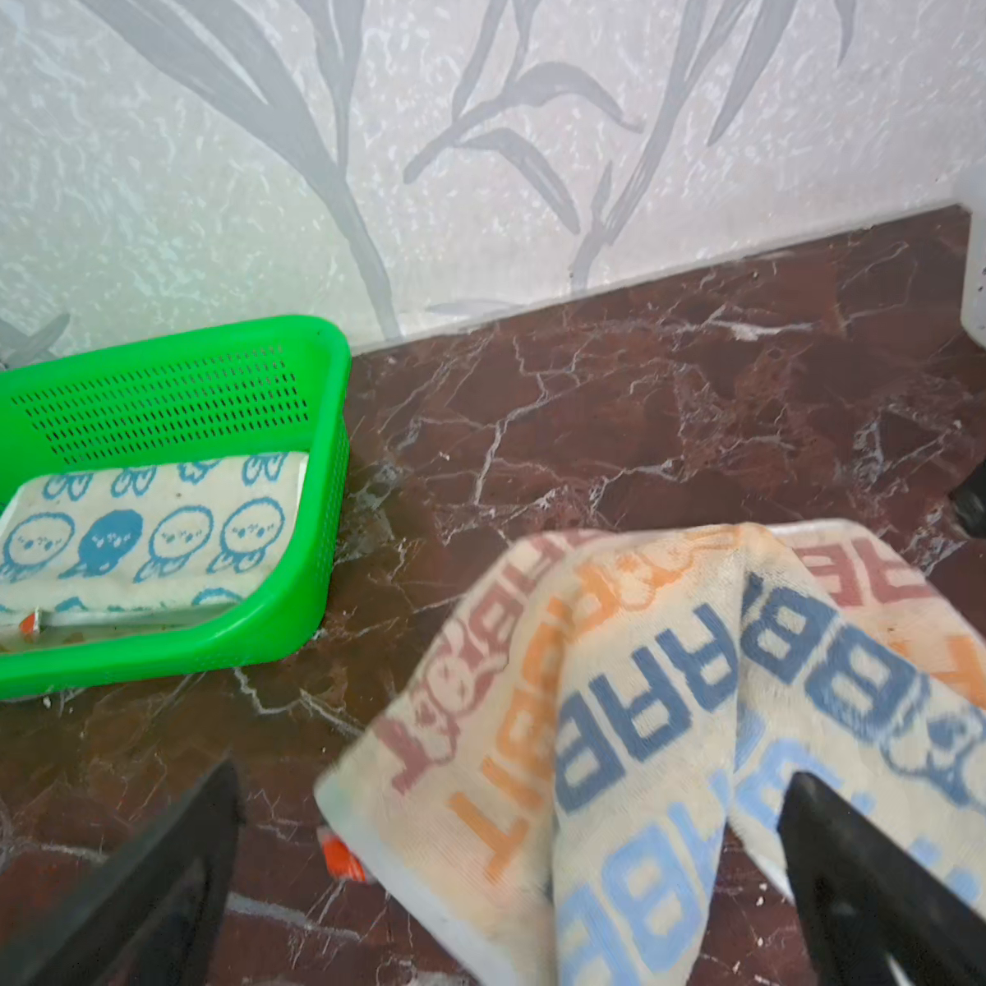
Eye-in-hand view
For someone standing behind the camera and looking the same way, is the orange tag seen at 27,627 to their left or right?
left
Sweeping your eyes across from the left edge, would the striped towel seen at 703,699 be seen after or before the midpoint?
after
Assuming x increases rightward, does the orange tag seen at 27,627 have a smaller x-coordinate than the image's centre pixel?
yes
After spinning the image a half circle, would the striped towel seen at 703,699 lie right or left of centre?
left
